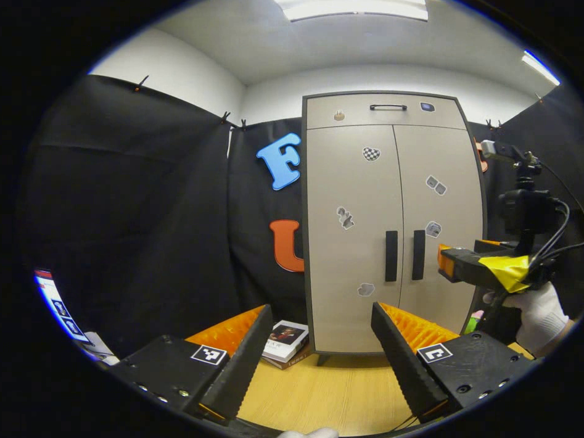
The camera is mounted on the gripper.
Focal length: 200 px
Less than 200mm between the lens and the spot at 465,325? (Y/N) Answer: N.
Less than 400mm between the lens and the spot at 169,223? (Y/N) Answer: N.
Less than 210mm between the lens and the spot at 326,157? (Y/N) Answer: N.
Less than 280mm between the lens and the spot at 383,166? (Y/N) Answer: N.
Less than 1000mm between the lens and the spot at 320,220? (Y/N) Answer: Y.
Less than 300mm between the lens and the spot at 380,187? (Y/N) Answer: N.
